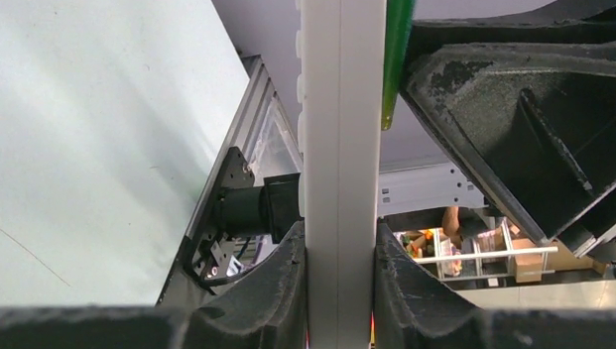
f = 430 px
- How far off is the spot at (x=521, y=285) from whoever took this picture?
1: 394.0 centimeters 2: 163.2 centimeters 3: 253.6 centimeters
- 1
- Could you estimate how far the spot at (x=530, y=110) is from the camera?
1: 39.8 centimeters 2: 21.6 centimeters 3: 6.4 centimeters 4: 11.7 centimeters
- 4
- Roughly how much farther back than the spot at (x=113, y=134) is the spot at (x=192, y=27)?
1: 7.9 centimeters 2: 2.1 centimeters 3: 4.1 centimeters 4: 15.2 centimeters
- 4
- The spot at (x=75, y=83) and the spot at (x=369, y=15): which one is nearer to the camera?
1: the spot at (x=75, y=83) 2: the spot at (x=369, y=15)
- 2
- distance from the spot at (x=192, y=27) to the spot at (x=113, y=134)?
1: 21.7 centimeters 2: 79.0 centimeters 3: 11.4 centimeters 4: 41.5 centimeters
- 1
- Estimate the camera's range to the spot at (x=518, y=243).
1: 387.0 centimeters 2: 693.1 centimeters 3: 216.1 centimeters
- 1
